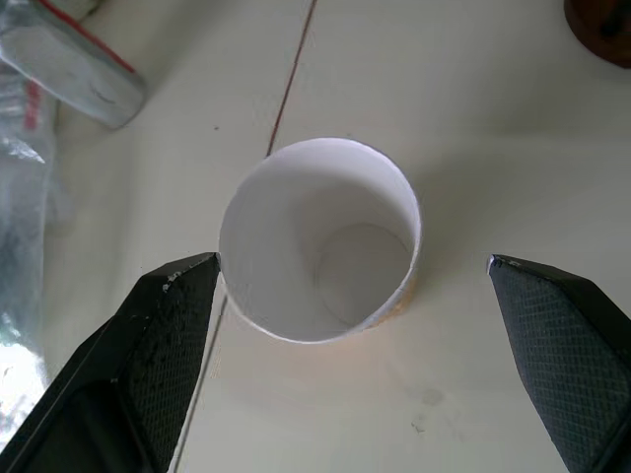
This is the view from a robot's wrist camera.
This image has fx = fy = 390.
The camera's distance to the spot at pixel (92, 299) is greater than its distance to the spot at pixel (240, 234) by 10 cm.
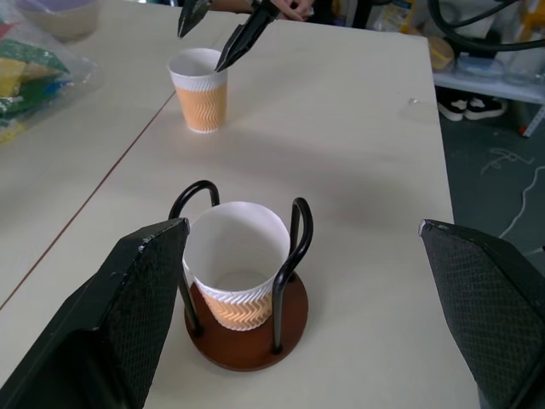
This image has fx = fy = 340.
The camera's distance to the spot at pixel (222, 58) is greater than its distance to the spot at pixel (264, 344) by 9 cm.
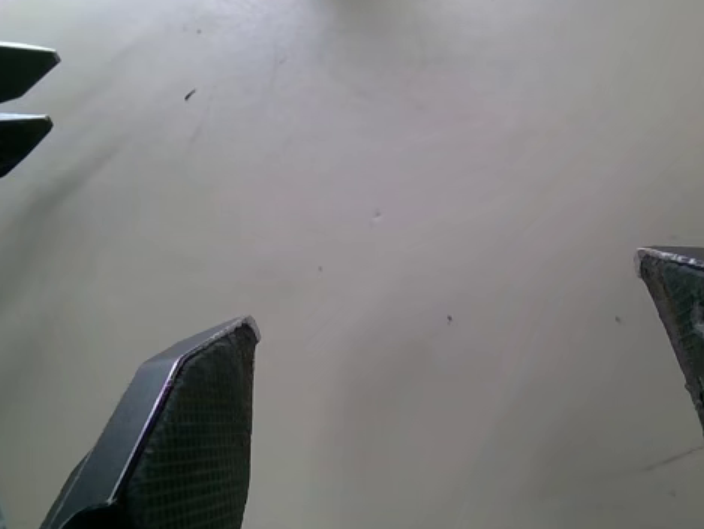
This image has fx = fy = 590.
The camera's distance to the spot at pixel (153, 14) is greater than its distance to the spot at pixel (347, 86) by 13 cm.
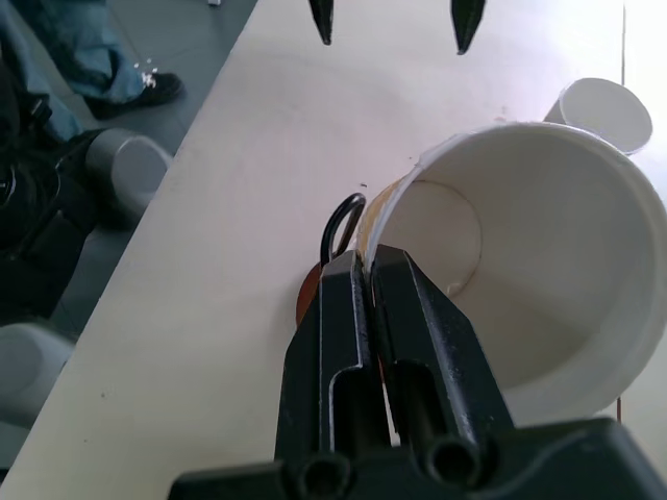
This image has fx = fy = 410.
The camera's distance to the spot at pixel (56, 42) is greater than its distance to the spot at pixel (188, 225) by 61 cm.
